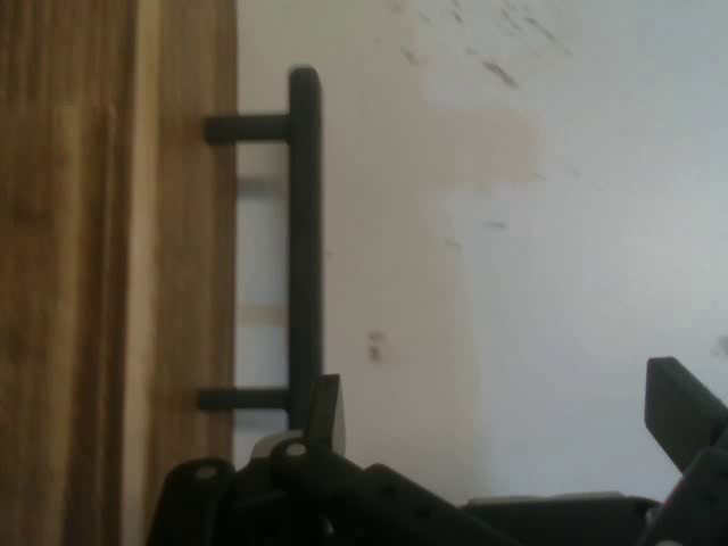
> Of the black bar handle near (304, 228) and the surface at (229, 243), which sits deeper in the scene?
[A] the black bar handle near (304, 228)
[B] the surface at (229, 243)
[B]
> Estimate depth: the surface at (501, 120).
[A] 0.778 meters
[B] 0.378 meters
[B]
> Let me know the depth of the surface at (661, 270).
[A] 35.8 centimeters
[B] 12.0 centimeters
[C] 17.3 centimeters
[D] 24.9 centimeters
[A]
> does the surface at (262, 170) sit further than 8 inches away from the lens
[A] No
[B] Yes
[B]
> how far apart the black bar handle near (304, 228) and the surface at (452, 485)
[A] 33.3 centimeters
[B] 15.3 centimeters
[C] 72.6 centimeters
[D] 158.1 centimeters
[B]
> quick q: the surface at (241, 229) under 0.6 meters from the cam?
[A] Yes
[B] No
[A]
